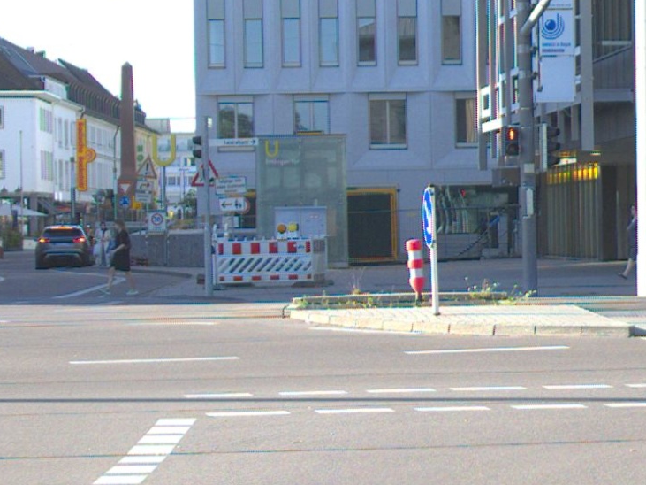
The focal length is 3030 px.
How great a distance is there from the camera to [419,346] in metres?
27.8

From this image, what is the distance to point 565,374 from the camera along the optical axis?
24318mm

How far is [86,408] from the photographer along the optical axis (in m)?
21.5

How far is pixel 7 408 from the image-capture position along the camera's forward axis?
70.6 feet

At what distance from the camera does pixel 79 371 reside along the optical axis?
82.4ft

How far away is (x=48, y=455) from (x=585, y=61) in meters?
49.6

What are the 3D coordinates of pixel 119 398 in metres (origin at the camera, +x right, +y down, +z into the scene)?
(-1.48, 1.13, 22.23)

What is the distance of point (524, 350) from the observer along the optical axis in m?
26.9

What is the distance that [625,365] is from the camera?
82.6 ft

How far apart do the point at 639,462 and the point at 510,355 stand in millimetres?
9509

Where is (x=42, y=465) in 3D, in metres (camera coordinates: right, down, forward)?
(-1.57, 1.25, 17.16)

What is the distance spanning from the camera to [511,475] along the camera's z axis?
634 inches

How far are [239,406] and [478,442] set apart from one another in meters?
3.32

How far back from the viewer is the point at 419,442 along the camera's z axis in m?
18.4

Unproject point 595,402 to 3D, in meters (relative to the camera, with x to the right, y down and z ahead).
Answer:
(1.94, 1.13, 21.59)
